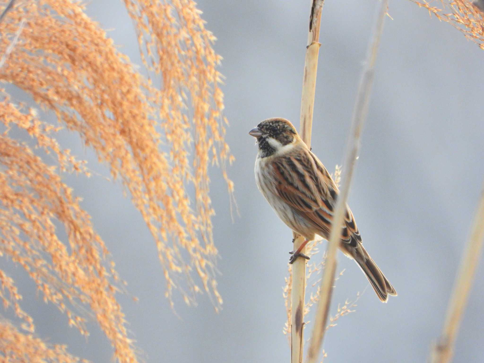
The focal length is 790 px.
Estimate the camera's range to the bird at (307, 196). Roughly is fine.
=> 20 inches
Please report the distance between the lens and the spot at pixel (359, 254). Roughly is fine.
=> 18 inches
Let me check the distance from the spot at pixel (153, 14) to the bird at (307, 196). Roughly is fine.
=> 6 inches
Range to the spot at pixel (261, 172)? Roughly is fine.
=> 21 inches
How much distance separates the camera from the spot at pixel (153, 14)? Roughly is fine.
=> 16 inches
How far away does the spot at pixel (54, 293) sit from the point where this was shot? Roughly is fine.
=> 16 inches
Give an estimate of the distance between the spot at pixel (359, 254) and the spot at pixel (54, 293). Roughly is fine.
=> 7 inches
